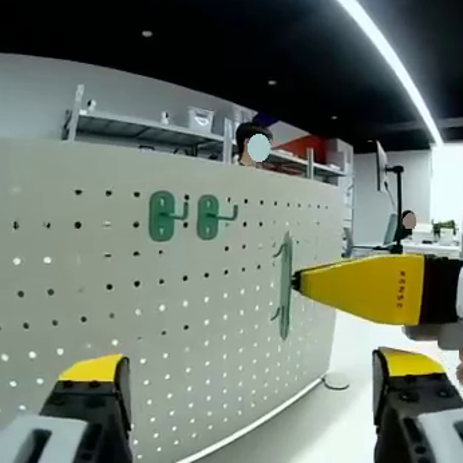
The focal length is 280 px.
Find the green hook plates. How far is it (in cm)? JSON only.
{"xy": [170, 217], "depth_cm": 25.1}
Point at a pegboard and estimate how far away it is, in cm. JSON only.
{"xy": [19, 300], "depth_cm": 15.6}
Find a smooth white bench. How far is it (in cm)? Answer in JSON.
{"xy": [325, 447], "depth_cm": 29.8}
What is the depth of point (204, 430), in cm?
28.7
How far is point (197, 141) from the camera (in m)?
2.83
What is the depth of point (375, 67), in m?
2.74
